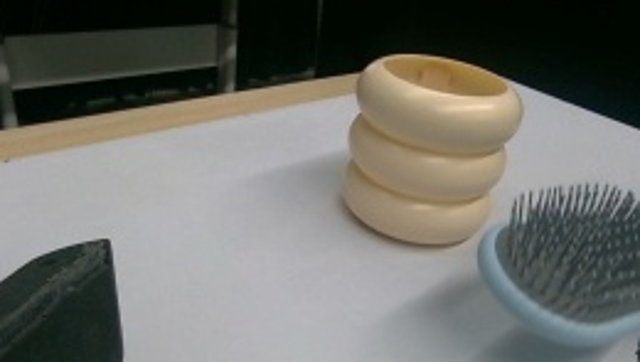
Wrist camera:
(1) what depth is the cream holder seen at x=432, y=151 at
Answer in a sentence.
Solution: The distance between the lens and the cream holder seen at x=432, y=151 is 12.1 in.
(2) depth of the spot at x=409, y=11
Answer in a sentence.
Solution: Looking through the camera, the spot at x=409, y=11 is about 61.1 in away.
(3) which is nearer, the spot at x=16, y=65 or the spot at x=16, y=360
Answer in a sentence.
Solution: Of the two, the spot at x=16, y=65 and the spot at x=16, y=360, the one nearest the camera is the spot at x=16, y=360.
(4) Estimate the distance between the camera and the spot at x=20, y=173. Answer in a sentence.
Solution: In this image, the depth of the spot at x=20, y=173 is roughly 13.9 in.
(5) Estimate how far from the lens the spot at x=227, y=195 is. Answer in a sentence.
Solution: The camera sees the spot at x=227, y=195 at a depth of 14.4 in.
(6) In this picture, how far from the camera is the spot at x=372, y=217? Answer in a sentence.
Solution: The range from the camera to the spot at x=372, y=217 is 13.3 in.
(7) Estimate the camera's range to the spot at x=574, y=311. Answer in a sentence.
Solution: The camera sees the spot at x=574, y=311 at a depth of 8.4 in.
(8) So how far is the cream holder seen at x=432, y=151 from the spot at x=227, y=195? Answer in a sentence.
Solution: Measured point to point, the cream holder seen at x=432, y=151 and the spot at x=227, y=195 are 5.6 in apart.
